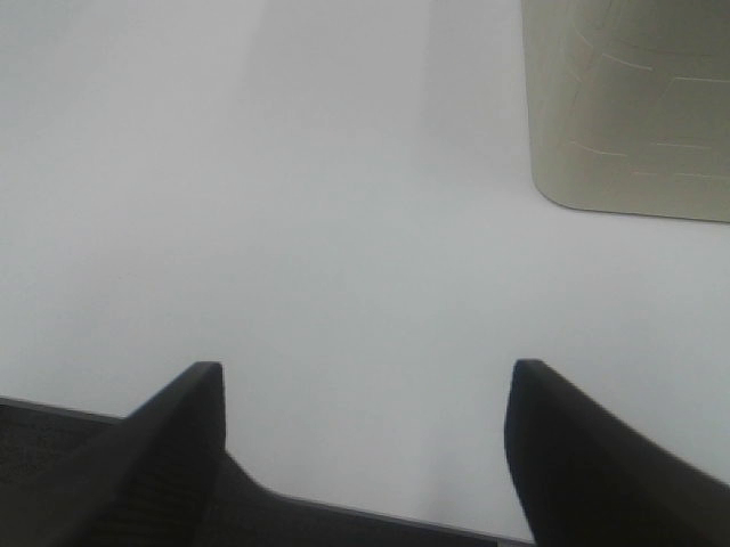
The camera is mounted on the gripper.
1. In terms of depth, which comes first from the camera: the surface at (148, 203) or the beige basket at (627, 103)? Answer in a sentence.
The beige basket at (627, 103) is the nearer one.
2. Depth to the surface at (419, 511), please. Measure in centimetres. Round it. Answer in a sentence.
It's about 30 cm away.
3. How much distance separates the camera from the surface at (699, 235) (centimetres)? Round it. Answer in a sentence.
It's roughly 39 cm from the lens.
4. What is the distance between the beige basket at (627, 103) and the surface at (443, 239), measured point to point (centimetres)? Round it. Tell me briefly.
Roughly 14 cm.
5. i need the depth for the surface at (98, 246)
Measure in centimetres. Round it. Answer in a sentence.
It's about 39 cm away.
